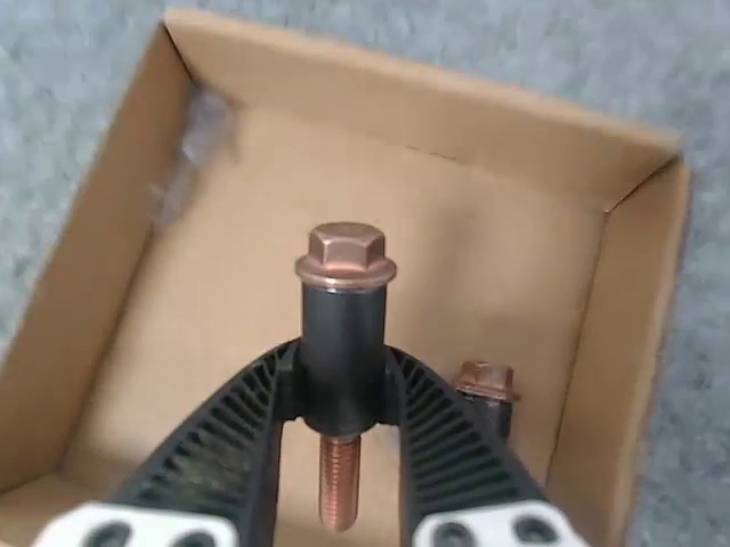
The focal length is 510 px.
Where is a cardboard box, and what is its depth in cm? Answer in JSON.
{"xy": [434, 108], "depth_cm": 17.4}
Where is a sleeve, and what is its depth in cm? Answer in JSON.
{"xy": [340, 325], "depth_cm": 10.9}
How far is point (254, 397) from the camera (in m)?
0.104
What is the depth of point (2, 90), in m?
0.216
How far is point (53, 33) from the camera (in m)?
0.223
